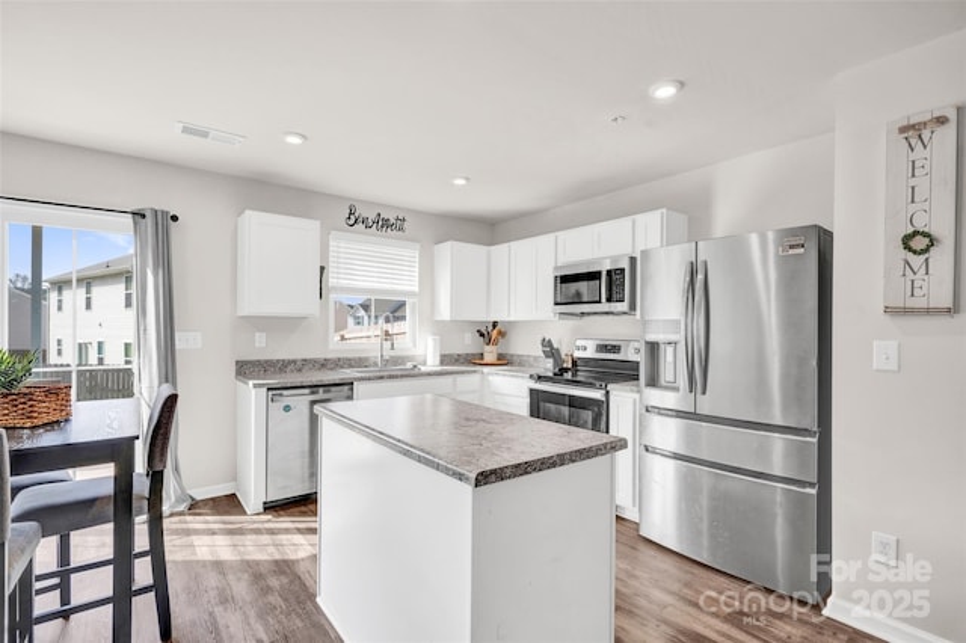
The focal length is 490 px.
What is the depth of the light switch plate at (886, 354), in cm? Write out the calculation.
Edge pixels: (886, 339), (886, 371)
Real size ≈ 13.6 cm
Apparent size = 371 − 339 = 32 px
Distance = focal length × real size / apparent size = 490 × 13.6 / 32 = 208.2 cm
